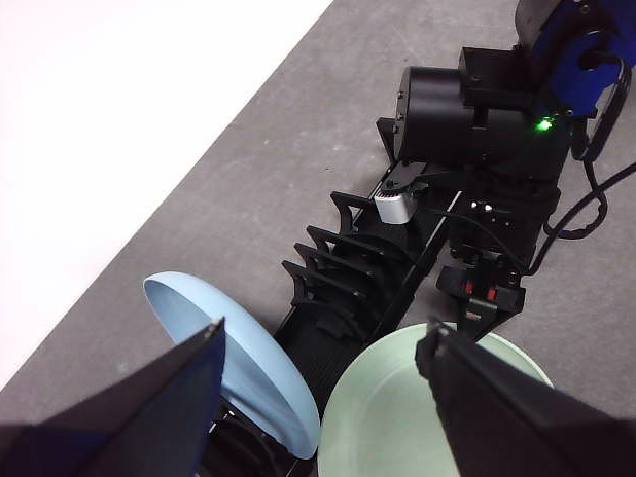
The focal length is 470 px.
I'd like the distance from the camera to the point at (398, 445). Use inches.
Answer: 15.8 in.
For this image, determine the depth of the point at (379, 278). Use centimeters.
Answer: 44.3 cm.
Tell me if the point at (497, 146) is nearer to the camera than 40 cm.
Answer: Yes.
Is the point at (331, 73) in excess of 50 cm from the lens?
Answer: Yes.
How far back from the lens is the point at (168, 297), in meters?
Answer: 0.432 m.
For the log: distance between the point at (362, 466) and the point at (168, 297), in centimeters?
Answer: 22.8 cm.
